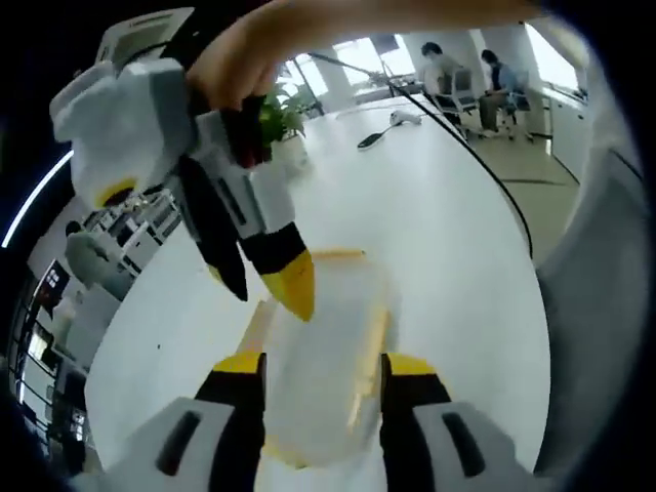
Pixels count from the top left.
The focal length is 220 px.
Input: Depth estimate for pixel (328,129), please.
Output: About 1.00 meters
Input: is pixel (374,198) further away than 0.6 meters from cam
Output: No
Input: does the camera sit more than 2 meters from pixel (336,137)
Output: No
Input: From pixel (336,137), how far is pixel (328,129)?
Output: About 0.27 meters
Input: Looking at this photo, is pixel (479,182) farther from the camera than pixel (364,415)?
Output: Yes
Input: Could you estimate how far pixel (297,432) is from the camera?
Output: About 0.16 meters
